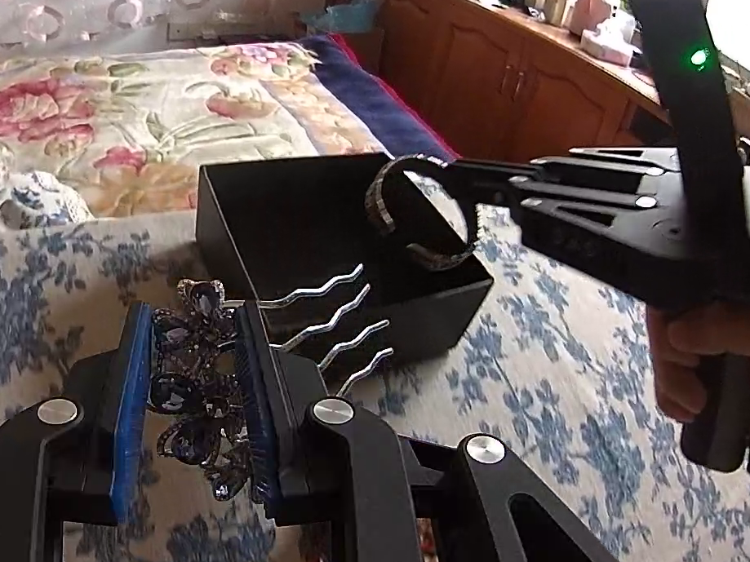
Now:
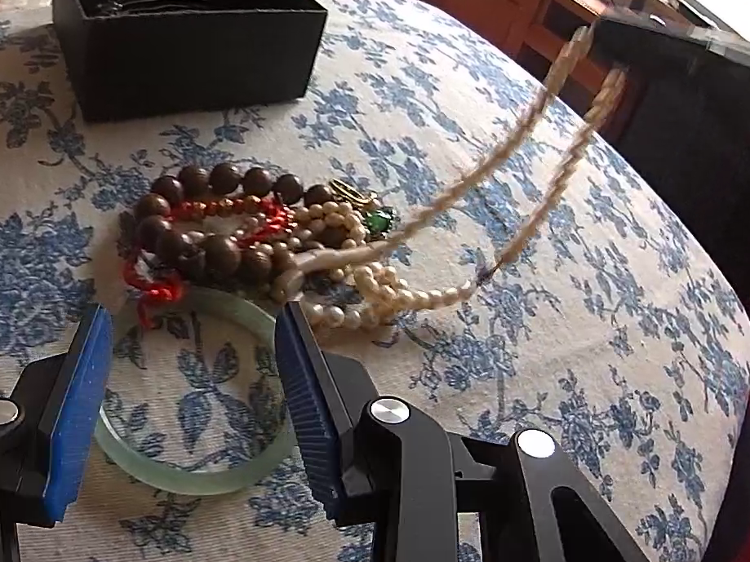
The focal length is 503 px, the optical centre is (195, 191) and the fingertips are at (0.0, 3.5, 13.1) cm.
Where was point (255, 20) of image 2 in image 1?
[427, 304]
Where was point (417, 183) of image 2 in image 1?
[550, 436]
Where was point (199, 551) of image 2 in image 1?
out of view
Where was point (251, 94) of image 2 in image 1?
[410, 357]
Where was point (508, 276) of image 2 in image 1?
[613, 519]
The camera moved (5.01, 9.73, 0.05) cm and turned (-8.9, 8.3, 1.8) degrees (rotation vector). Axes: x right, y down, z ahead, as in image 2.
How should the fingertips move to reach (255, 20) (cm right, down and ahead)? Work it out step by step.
Same point in image 1: (427, 304)
Lens distortion: too large to triangulate
Estimated depth ≈ 23.1 cm
Right of the camera ≈ 2.9 cm
Down from the camera ≈ -8.2 cm
From the fingertips = (right, down, depth) - fingertips = (2.9, -8.2, 23.1) - (0.0, 3.5, 13.1) = (2.9, -11.7, 10.0) cm
Between the fingers? no
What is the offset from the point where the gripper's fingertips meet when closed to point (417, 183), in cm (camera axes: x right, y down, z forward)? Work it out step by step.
Same point in image 1: (550, 436)
Lens distortion: too large to triangulate
Estimated depth ≈ 24.2 cm
Right of the camera ≈ 11.5 cm
Down from the camera ≈ -0.4 cm
From the fingertips = (right, down, depth) - fingertips = (11.5, -0.4, 24.2) - (0.0, 3.5, 13.1) = (11.5, -3.9, 11.1) cm
Between the fingers? no
